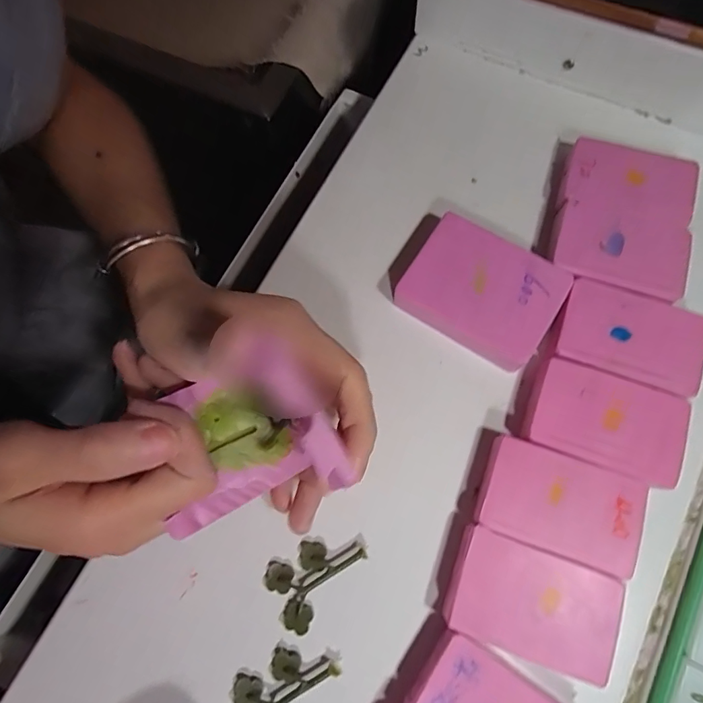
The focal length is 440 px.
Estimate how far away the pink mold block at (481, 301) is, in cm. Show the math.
Edges: (405, 245), (549, 329)
Real size ≈ 9.1 cm
Size in the image = √((549 - 405)² + (329 - 245)²) = 167 px
Depth = focal length × real size / size in the image = 440 × 9.1 / 167 = 24.0 cm
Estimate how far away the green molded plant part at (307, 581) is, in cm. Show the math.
Edges: (360, 535), (285, 628)
Real size ≈ 5.8 cm
Size in the image = √((360 - 285)² + (628 - 535)²) = 119 px
Depth = focal length × real size / size in the image = 440 × 5.8 / 119 = 21.4 cm
